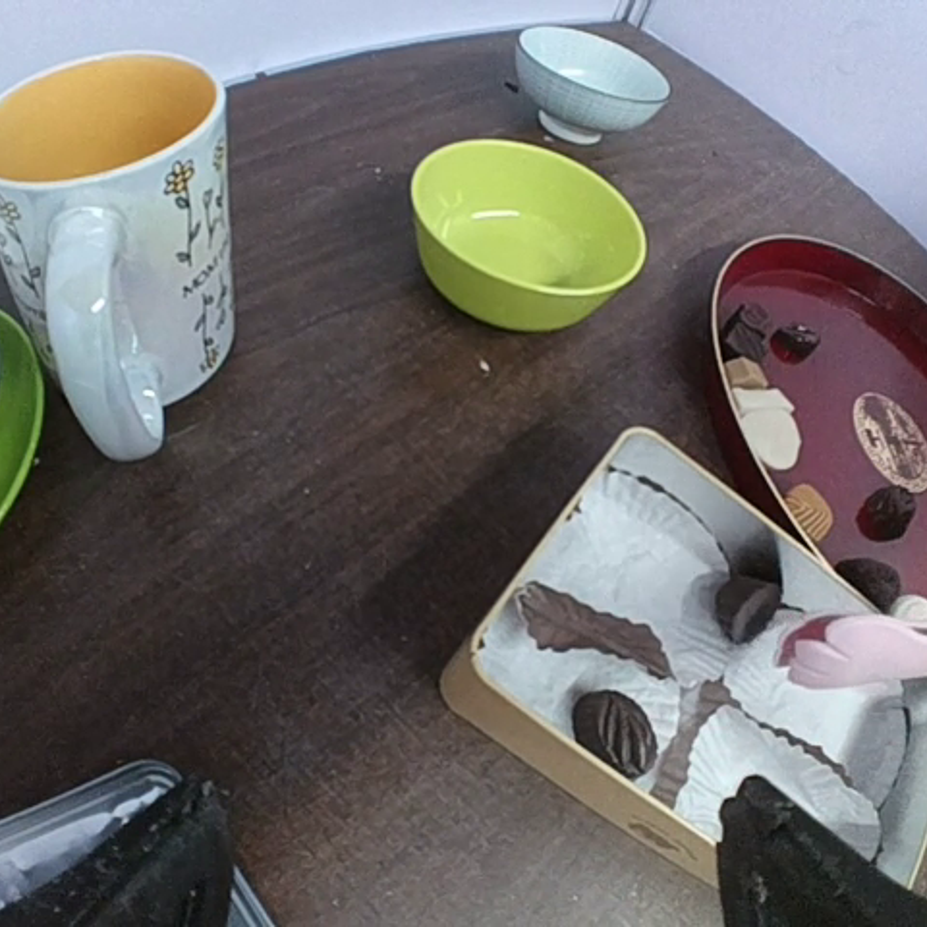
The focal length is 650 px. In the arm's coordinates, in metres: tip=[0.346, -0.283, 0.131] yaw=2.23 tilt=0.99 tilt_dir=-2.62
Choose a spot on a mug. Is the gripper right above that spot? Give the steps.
Mug: at (97, 163)
Going straight down, the gripper lands at: (397, 828)
Gap right in the picture ≈ -0.138 m
Gap up in the picture ≈ 0.199 m
Picture right, in the arm's axes = (cos(yaw), sin(yaw)) = (cos(2.23), sin(2.23)) = (-0.612, 0.790)
Picture up, in the arm's axes = (-sin(yaw), cos(yaw)) = (-0.790, -0.612)
Move = gap right × picture right + gap up × picture up = -0.138 × (-0.612, 0.790) + 0.199 × (-0.790, -0.612) = (-0.073, -0.231) m
New position = tip + move = (0.346, -0.283) + (-0.073, -0.231) = (0.273, -0.514) m
Distance to move = √((-0.073)² + (-0.231)²) = 0.242 m
Lined up (within 0.02 m)? 0.242 ≥ 0.02, so no
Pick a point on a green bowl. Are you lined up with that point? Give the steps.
Green bowl: at (526, 240)
Going straight down, the gripper lands at: (397, 828)
Gap right in the picture ≈ 0.048 m
Gap up in the picture ≈ 0.277 m
Picture right, in the arm's axes = (cos(yaw), sin(yaw)) = (cos(2.23), sin(2.23)) = (-0.612, 0.790)
Picture up, in the arm's axes = (-sin(yaw), cos(yaw)) = (-0.790, -0.612)
Move = gap right × picture right + gap up × picture up = 0.048 × (-0.612, 0.790) + 0.277 × (-0.790, -0.612) = (-0.248, -0.132) m
New position = tip + move = (0.346, -0.283) + (-0.248, -0.132) = (0.098, -0.415) m
Distance to move = √((-0.248)² + (-0.132)²) = 0.281 m
Lined up (within 0.02 m)? 0.281 ≥ 0.02, so no
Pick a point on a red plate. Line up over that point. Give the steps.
Red plate: at (891, 358)
Going straight down, the gripper lands at: (397, 828)
Gap right in the picture ≈ 0.326 m
Gap up in the picture ≈ 0.277 m
Picture right, in the arm's axes = (cos(yaw), sin(yaw)) = (cos(2.23), sin(2.23)) = (-0.612, 0.790)
Picture up, in the arm's axes = (-sin(yaw), cos(yaw)) = (-0.790, -0.612)
Move = gap right × picture right + gap up × picture up = 0.326 × (-0.612, 0.790) + 0.277 × (-0.790, -0.612) = (-0.418, 0.088) m
New position = tip + move = (0.346, -0.283) + (-0.418, 0.088) = (-0.072, -0.195) m
Distance to move = √((-0.418)² + 0.088²) = 0.427 m
Lined up to begin with (within 0.02 m)? 0.427 ≥ 0.02, so no
